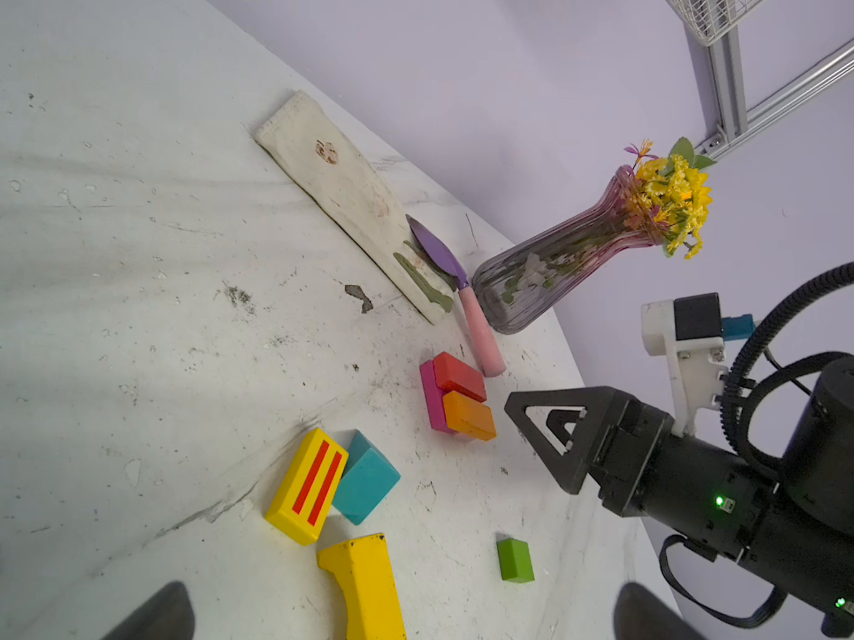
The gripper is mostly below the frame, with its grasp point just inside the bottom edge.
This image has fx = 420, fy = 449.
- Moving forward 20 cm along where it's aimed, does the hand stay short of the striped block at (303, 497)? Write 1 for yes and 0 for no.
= 0
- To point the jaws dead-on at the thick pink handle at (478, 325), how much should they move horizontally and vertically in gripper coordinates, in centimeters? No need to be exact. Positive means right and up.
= +9, -9
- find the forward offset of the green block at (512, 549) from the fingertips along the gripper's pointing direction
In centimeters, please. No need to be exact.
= 20
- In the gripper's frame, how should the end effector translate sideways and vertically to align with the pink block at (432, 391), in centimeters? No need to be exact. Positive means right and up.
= +3, -10
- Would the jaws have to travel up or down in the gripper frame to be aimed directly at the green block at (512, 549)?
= down
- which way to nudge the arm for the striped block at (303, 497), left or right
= left
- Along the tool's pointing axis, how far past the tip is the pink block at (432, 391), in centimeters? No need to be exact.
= 27
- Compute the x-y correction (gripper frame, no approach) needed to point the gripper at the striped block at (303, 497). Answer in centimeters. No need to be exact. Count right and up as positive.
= -6, -8
